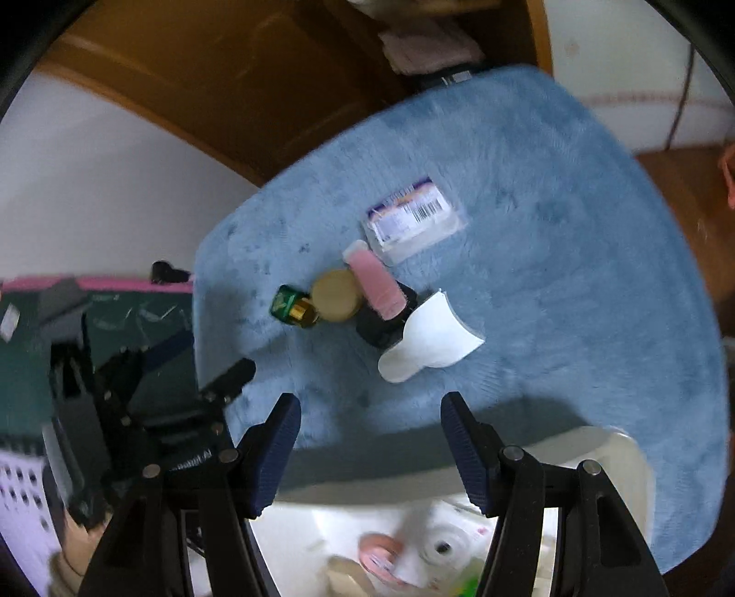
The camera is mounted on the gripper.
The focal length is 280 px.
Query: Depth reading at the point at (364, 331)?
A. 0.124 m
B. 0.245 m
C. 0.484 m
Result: B
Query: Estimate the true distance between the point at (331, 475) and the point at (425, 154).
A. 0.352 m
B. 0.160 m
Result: A
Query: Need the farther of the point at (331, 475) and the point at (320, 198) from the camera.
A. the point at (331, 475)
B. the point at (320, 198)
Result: B
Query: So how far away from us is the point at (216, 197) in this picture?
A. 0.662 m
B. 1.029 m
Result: B
